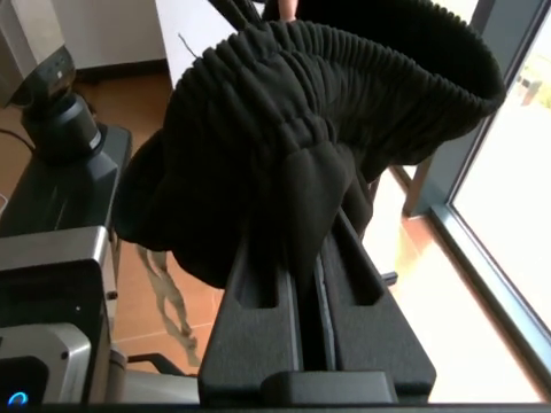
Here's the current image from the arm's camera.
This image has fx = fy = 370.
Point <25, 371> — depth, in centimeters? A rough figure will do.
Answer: Approx. 34 centimeters
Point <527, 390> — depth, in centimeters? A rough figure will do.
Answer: Approx. 108 centimeters
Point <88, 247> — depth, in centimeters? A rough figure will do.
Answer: Approx. 42 centimeters
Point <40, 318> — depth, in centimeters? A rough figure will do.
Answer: Approx. 38 centimeters
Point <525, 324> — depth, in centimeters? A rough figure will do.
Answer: Approx. 120 centimeters
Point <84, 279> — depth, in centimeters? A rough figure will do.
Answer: Approx. 41 centimeters
